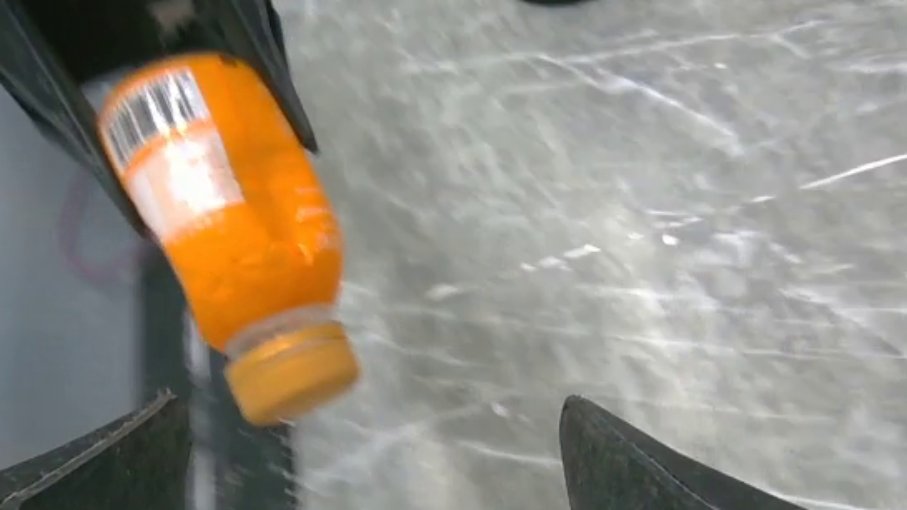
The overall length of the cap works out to four centimetres.
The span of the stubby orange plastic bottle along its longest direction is twelve centimetres.
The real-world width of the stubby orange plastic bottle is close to five centimetres.
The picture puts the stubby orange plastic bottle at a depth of nineteen centimetres.
